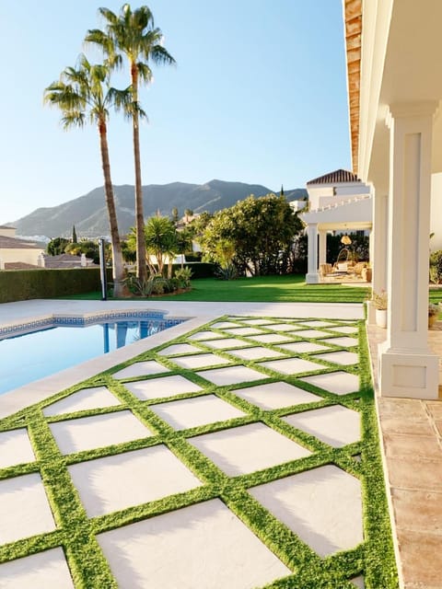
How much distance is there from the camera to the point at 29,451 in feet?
11.1

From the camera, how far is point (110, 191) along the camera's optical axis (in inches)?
658

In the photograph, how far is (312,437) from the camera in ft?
11.5

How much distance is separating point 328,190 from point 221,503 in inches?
1607

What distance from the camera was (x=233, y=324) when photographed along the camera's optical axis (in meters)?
9.26

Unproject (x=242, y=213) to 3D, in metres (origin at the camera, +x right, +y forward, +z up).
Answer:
(1.37, 26.80, 5.16)

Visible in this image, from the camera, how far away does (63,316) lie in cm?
1213

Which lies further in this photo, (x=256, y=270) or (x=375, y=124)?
(x=256, y=270)

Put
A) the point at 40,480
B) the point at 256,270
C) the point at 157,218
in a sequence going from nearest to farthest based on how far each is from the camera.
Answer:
the point at 40,480, the point at 157,218, the point at 256,270

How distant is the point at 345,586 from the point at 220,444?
1.67m

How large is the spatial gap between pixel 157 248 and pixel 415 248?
15.5 metres

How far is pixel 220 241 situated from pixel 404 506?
23.9 meters

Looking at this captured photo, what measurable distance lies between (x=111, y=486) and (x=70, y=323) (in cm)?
965

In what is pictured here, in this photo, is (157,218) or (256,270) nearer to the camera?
(157,218)

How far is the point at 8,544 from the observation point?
7.45 ft

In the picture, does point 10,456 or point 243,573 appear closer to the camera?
point 243,573

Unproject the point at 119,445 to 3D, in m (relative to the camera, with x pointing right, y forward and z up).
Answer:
(-0.83, 3.45, -1.23)

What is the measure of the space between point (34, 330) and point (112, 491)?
9135 millimetres

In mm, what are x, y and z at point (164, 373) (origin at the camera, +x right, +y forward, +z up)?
(-740, 5527, -1028)

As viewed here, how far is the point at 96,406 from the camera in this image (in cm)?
439

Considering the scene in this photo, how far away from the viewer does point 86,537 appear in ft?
7.52

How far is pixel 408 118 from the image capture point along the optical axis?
382 cm

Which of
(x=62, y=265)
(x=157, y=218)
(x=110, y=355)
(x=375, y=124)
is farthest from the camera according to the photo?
(x=62, y=265)
